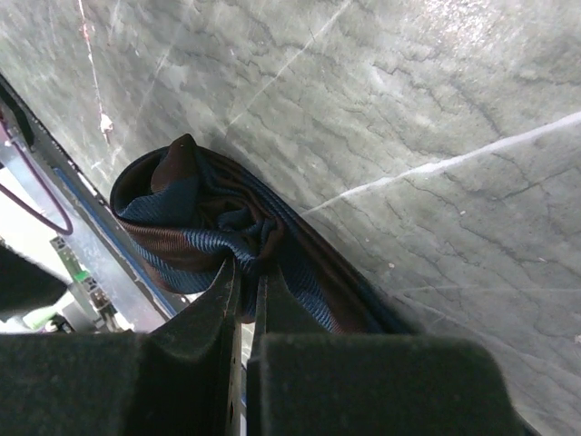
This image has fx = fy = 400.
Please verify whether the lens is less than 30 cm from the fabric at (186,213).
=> yep
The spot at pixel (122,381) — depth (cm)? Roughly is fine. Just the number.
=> 3
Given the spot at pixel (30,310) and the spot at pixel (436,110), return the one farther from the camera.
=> spot at pixel (30,310)
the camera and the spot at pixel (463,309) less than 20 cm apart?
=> yep
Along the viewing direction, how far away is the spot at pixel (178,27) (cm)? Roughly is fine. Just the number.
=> 13
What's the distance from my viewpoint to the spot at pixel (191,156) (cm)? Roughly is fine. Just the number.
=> 14
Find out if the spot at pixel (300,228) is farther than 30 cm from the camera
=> nope
